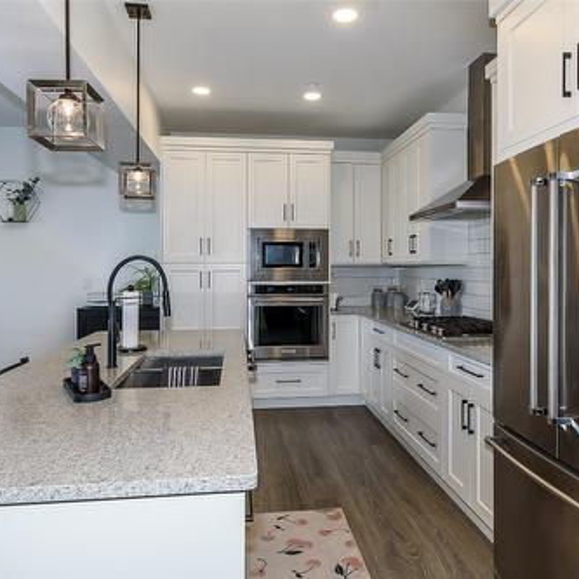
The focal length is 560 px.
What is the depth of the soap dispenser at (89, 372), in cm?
168.8
